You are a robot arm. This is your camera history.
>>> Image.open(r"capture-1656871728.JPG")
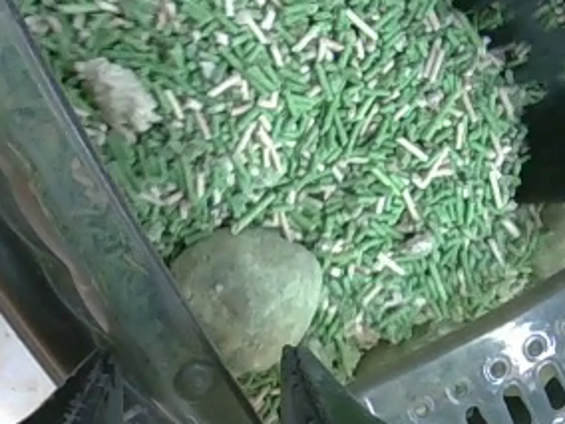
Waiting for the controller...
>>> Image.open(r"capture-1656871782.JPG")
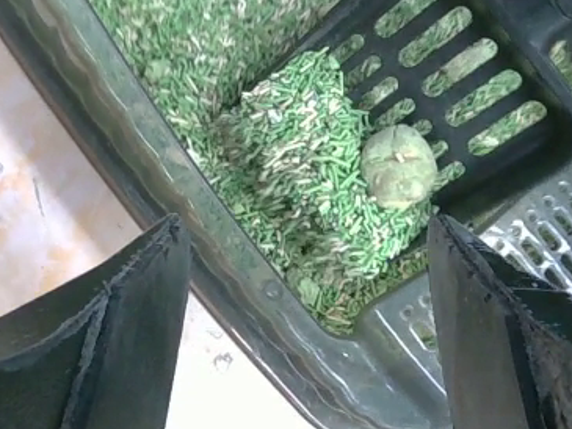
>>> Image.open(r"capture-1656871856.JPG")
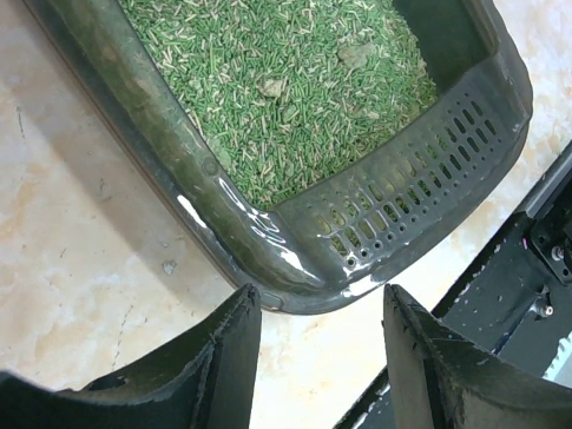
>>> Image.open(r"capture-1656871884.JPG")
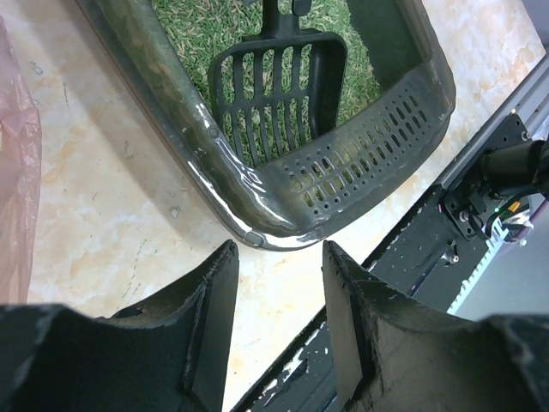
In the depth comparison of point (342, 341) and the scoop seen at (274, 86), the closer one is point (342, 341).
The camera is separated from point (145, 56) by 201 mm.
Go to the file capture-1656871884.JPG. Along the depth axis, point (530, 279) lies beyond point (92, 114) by 208 mm.
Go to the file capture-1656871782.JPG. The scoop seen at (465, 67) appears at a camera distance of 223 mm.
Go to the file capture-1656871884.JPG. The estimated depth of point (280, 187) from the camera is 239 mm.
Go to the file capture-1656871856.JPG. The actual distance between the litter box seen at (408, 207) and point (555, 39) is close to 309 mm.
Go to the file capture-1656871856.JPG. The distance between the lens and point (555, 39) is 447 mm.
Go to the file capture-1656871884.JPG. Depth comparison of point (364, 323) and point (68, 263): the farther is point (68, 263).
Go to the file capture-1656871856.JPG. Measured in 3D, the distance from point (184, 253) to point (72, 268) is 66 mm.
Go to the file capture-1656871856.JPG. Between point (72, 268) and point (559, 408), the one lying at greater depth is point (72, 268).
